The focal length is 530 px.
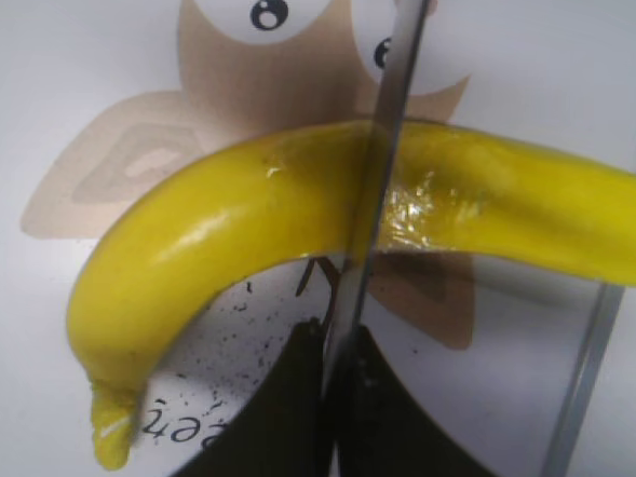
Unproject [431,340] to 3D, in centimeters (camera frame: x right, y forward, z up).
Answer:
(3.6, 16.7, -3.2)

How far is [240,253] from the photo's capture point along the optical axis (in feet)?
0.419

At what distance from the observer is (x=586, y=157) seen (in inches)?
6.58

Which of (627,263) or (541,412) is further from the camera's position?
(541,412)

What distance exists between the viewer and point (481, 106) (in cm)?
16.1

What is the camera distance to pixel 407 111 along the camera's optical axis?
159 millimetres

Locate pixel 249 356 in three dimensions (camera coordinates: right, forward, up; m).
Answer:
(-0.021, 0.164, -0.036)

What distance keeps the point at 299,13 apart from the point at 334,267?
0.245ft

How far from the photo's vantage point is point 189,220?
12.7 cm

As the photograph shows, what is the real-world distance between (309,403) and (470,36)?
122mm

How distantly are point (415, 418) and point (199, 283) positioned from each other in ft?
0.218

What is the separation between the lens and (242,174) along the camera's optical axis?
0.129 meters

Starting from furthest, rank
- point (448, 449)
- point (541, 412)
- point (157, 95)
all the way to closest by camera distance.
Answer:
point (541, 412), point (157, 95), point (448, 449)

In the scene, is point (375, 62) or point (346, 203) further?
point (375, 62)

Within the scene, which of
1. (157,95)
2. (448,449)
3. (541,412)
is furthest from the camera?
(541,412)

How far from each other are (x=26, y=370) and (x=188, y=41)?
108 mm

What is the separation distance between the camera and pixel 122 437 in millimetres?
154

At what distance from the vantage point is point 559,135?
16.5 cm

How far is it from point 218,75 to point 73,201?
0.056 metres

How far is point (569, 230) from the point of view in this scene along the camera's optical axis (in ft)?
0.439

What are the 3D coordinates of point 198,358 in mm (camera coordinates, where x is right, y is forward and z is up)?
(-36, 163, -37)

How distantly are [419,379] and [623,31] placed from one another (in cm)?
12.4

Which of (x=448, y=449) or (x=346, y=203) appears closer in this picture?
(x=448, y=449)
